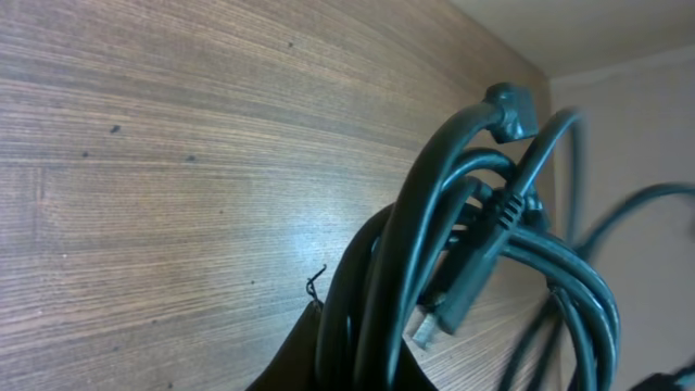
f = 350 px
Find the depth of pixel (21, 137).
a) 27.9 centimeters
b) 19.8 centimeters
b) 19.8 centimeters
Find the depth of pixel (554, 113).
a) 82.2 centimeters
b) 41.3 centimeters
a) 82.2 centimeters
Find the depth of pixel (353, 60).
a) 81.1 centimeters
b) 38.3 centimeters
b) 38.3 centimeters
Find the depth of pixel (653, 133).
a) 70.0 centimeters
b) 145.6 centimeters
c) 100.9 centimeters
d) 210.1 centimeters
a) 70.0 centimeters
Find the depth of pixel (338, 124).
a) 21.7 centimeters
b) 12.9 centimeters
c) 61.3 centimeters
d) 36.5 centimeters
d) 36.5 centimeters
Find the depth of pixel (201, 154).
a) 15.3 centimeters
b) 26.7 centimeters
b) 26.7 centimeters
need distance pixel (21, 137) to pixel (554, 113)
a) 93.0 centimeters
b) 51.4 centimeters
a) 93.0 centimeters
